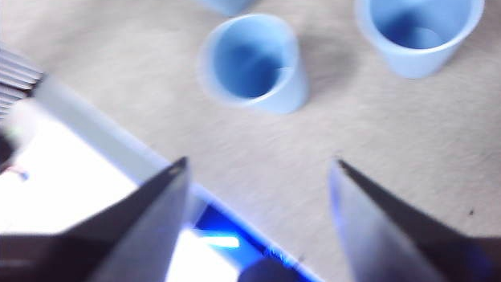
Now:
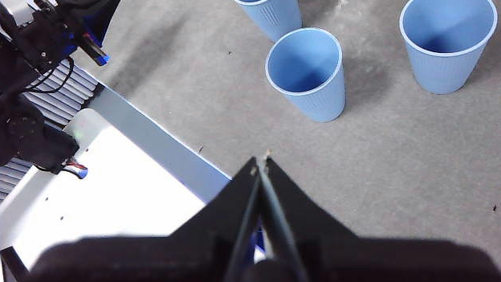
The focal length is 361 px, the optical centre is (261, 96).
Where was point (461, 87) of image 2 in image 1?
[437, 70]
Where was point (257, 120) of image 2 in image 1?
[210, 113]
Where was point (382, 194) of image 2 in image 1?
hidden
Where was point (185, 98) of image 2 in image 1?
[127, 87]
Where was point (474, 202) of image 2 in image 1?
[448, 206]
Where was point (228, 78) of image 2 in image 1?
[174, 61]
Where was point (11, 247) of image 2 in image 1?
out of view
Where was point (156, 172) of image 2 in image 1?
[104, 175]
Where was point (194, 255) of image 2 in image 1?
on the gripper
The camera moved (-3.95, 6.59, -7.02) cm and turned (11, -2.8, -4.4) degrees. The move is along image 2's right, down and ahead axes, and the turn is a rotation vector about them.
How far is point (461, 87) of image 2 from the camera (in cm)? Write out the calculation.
In image 1: (437, 70)
Lens distortion: small
Corrected for the turn = (437, 70) rotated by (-11, 2.8, 4.4) degrees = (460, 155)
Parallax in y = 155 - 87 = 68 px
Pixels from centre = 155 - 96 = 59 px
Depth = (focal length * move down - pixels from centre * move ahead) / parallax = (361 * 6.59 - 59 * (-7.02)) / 68 = (2378.99 - (-414.18)) / 68 = 2793.17 / 68 = 41.1 cm
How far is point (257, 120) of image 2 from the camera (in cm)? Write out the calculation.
In image 1: (210, 113)
Lens distortion: small
Corrected for the turn = (210, 113) rotated by (-11, 2.8, 4.4) degrees = (223, 180)
Parallax in y = 180 - 120 = 60 px
Pixels from centre = 180 - 96 = 84 px
Depth = (focal length * move down - pixels from centre * move ahead) / parallax = (361 * 6.59 - 84 * (-7.02)) / 60 = (2378.99 - (-589.68)) / 60 = 2968.67 / 60 = 49.5 cm
